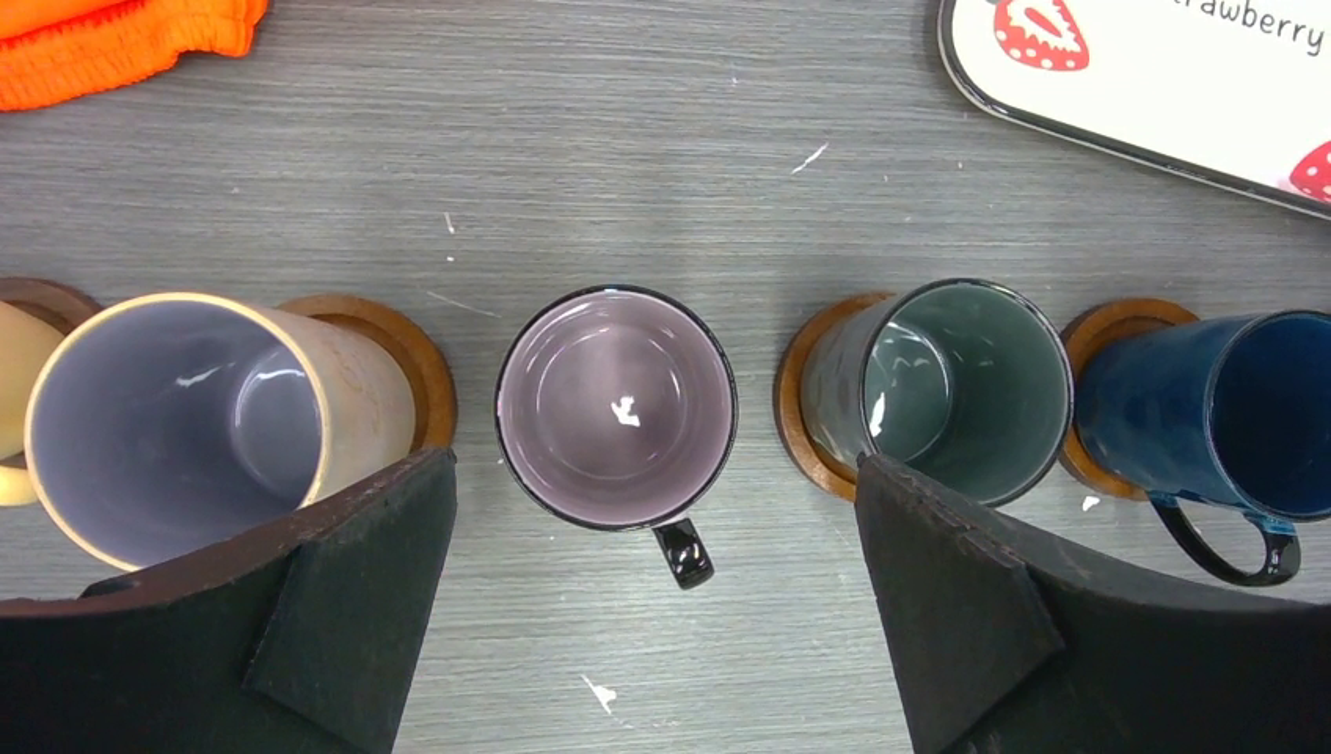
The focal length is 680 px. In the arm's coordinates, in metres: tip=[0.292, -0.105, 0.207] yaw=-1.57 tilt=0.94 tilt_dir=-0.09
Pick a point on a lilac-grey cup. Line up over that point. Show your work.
Lilac-grey cup: pixel (617, 407)
Spot straight below the gripper: (610, 442)
Gap right in the image ~ 0.003 m
Gap up in the image ~ 0.017 m
Image right, in the arm's axes = (cos(yaw), sin(yaw)) = (cos(-1.57), sin(-1.57)) = (0.001, -1.000)
Image up, in the arm's axes = (-sin(yaw), cos(yaw)) = (1.000, 0.001)
Move = gap right * image right + gap up * image up = 0.003 * (0.001, -1.000) + 0.017 * (1.000, 0.001) = (0.017, -0.003) m
Target = tip + move = (0.292, -0.105) + (0.017, -0.003) = (0.309, -0.108) m
Length of the move = sqrt(0.017**2 + (-0.003)**2) = 0.017 m
Lined up before the move (within 0.02 m)? 0.017 < 0.02, so yes
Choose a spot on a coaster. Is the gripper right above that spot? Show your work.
Coaster: pixel (1124, 318)
Spot straight below the gripper: (610, 442)
Gap right in the image ~ 0.274 m
Gap up in the image ~ 0.066 m
Image right, in the arm's axes = (cos(yaw), sin(yaw)) = (cos(-1.57), sin(-1.57)) = (0.001, -1.000)
Image up, in the arm's axes = (-sin(yaw), cos(yaw)) = (1.000, 0.001)
Move = gap right * image right + gap up * image up = 0.274 * (0.001, -1.000) + 0.066 * (1.000, 0.001) = (0.066, -0.274) m
Target = tip + move = (0.292, -0.105) + (0.066, -0.274) = (0.358, -0.379) m
Length of the move = sqrt(0.066**2 + (-0.274)**2) = 0.282 m
Lined up (within 0.02 m)? 0.282 >= 0.02, so no
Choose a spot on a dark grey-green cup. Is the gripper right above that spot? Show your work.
Dark grey-green cup: pixel (936, 380)
Spot straight below the gripper: (610, 442)
Gap right in the image ~ 0.167 m
Gap up in the image ~ 0.031 m
Image right, in the arm's axes = (cos(yaw), sin(yaw)) = (cos(-1.57), sin(-1.57)) = (0.001, -1.000)
Image up, in the arm's axes = (-sin(yaw), cos(yaw)) = (1.000, 0.001)
Move = gap right * image right + gap up * image up = 0.167 * (0.001, -1.000) + 0.031 * (1.000, 0.001) = (0.031, -0.167) m
Target = tip + move = (0.292, -0.105) + (0.031, -0.167) = (0.323, -0.272) m
Length of the move = sqrt(0.031**2 + (-0.167)**2) = 0.170 m
Lined up (within 0.02 m)? 0.170 >= 0.02, so no
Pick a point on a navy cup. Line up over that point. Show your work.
Navy cup: pixel (1204, 393)
Spot straight below the gripper: (610, 442)
Gap right in the image ~ 0.241 m
Gap up in the image ~ 0.021 m
Image right, in the arm's axes = (cos(yaw), sin(yaw)) = (cos(-1.57), sin(-1.57)) = (0.001, -1.000)
Image up, in the arm's axes = (-sin(yaw), cos(yaw)) = (1.000, 0.001)
Move = gap right * image right + gap up * image up = 0.241 * (0.001, -1.000) + 0.021 * (1.000, 0.001) = (0.021, -0.241) m
Target = tip + move = (0.292, -0.105) + (0.021, -0.241) = (0.313, -0.346) m
Length of the move = sqrt(0.021**2 + (-0.241)**2) = 0.242 m
Lined up before the move (within 0.02 m)? 0.242 >= 0.02, so no
